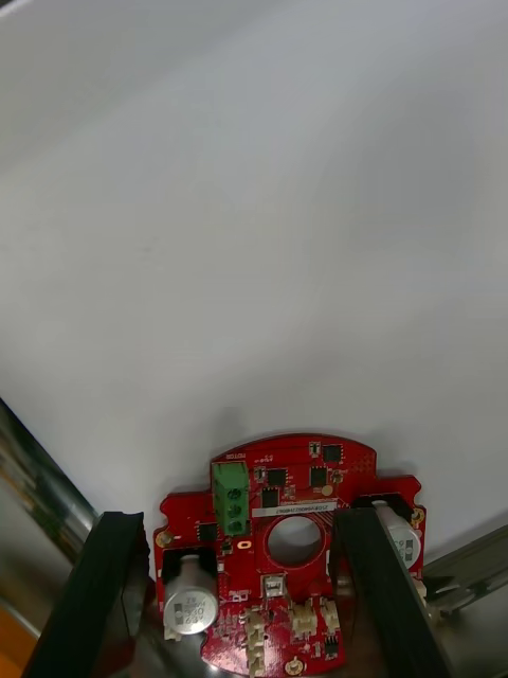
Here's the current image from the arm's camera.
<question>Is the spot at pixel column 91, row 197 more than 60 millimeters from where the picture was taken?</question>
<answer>yes</answer>
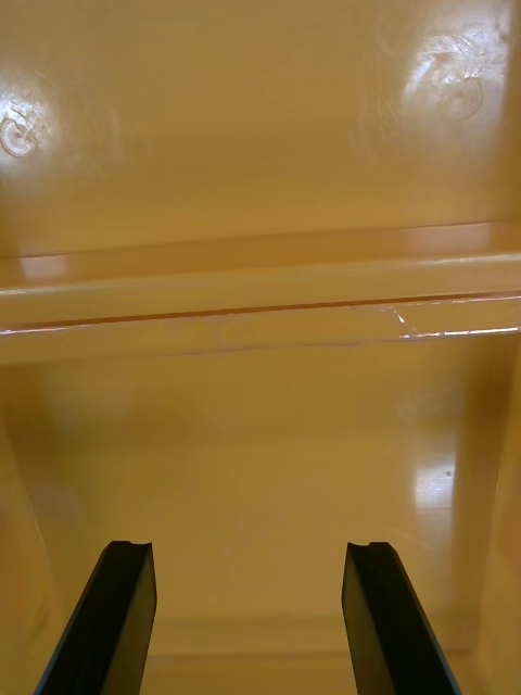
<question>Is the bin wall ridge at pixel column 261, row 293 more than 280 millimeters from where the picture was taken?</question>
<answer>no</answer>
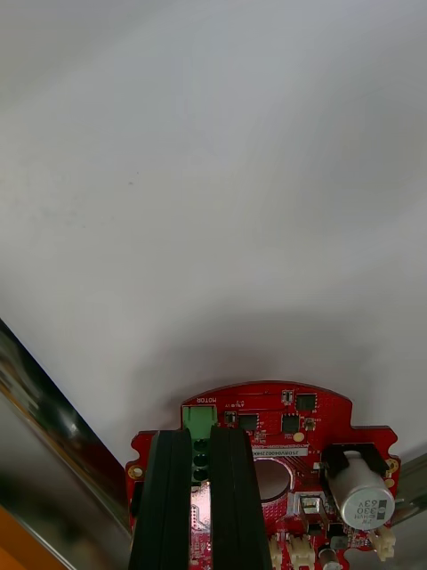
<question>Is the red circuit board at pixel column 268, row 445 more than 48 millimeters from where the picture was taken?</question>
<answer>yes</answer>
